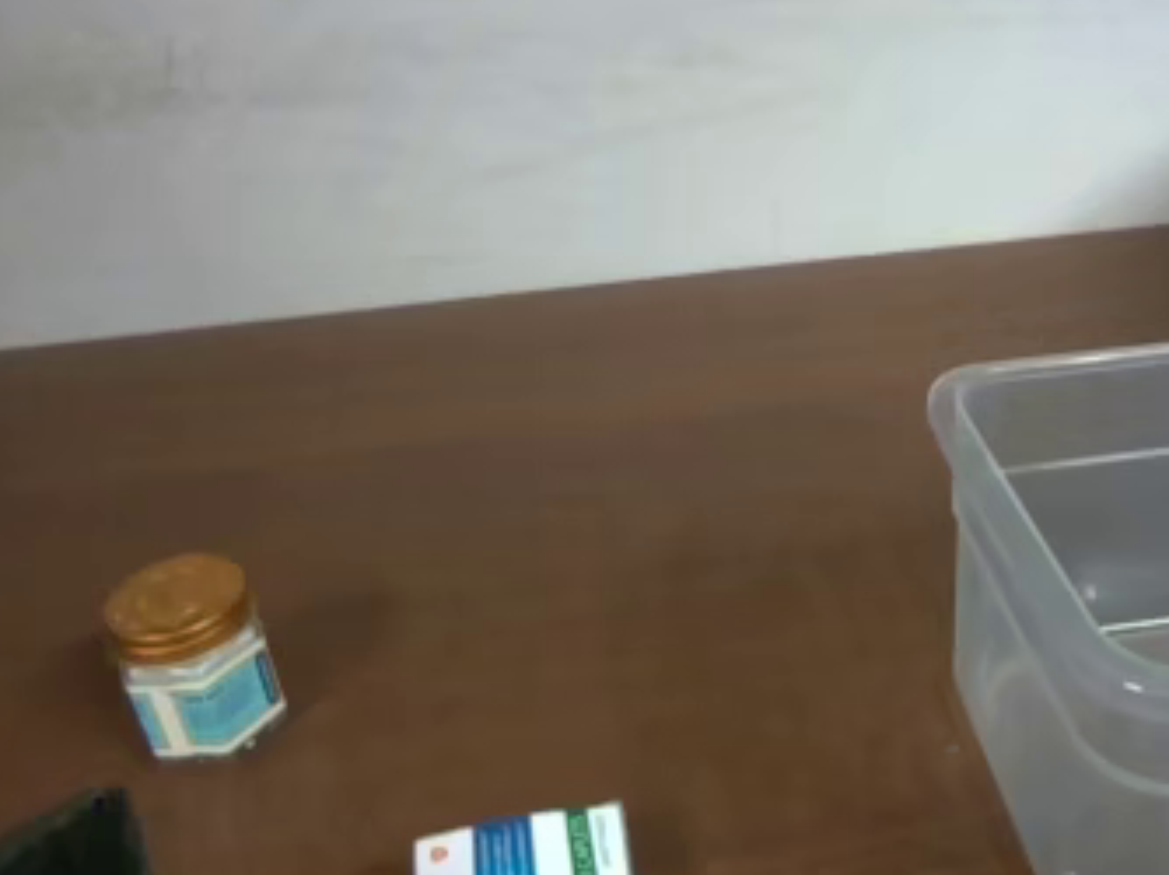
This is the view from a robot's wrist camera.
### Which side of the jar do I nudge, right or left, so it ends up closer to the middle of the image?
left

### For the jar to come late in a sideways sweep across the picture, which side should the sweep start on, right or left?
right

